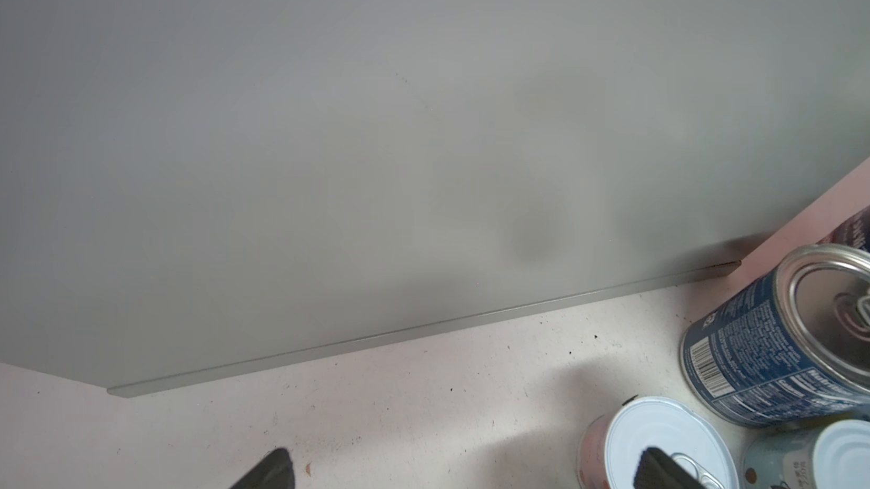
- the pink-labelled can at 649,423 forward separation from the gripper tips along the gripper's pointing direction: 9.1 centimetres
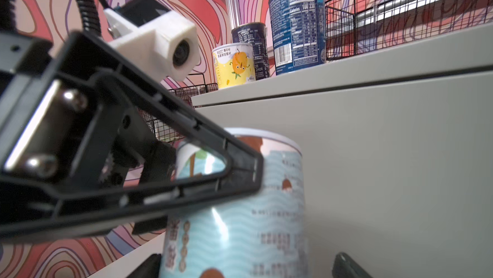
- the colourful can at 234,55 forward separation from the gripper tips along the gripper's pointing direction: 29.2 centimetres
